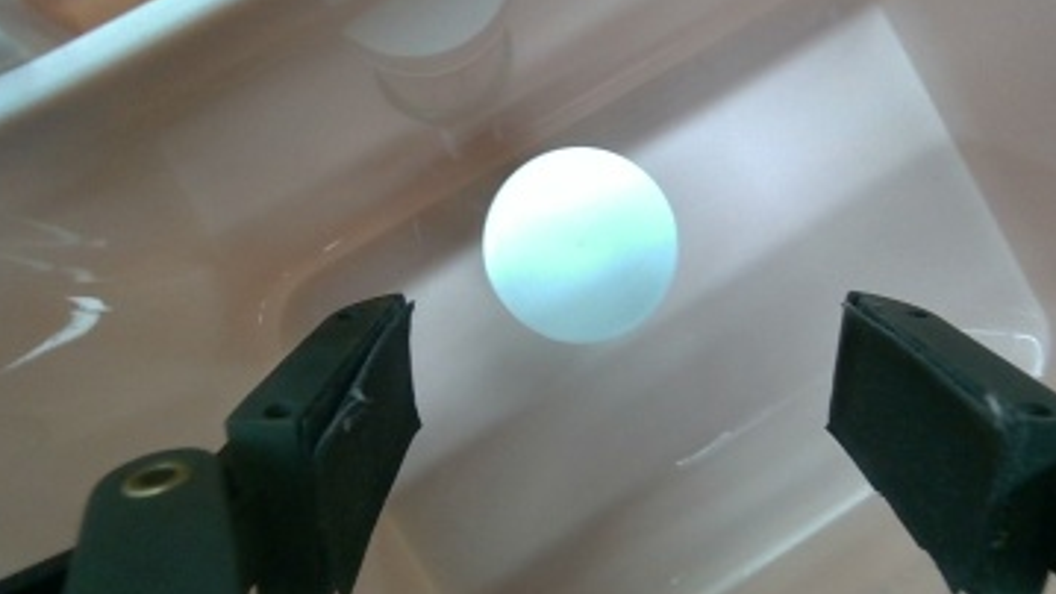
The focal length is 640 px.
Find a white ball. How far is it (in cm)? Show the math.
Location: (580, 242)
Edge pixels: (483, 245), (678, 245)
Size in the image = 678 − 483 = 195 px
Physical size ≈ 4.0 cm
Distance = focal length × physical size ÷ size in the image = 640 × 4.0 ÷ 195 = 13.1 cm
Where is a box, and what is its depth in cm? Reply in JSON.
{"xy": [848, 163], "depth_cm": 19.3}
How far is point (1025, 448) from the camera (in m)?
0.07
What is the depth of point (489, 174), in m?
0.18
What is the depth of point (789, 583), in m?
0.20
